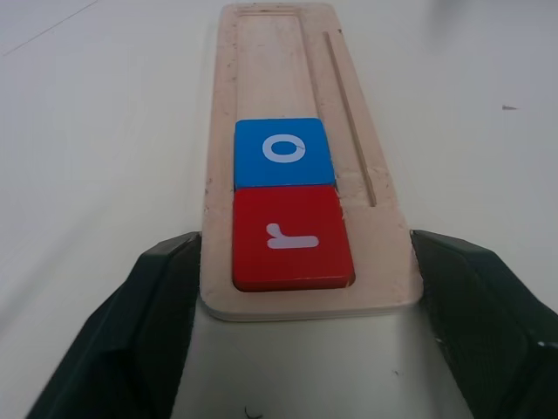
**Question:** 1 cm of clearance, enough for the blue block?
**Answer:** nope

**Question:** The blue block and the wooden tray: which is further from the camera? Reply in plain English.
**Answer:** Between the wooden tray and the blue block, the one that lies farther from the camera is the wooden tray.

